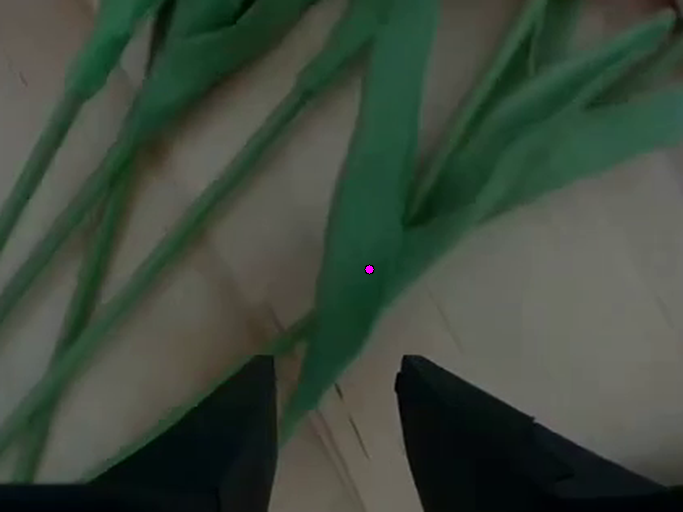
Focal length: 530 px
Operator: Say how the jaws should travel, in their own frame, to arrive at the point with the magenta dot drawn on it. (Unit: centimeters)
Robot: right 0.8cm; up 1.6cm; forward 2.1cm
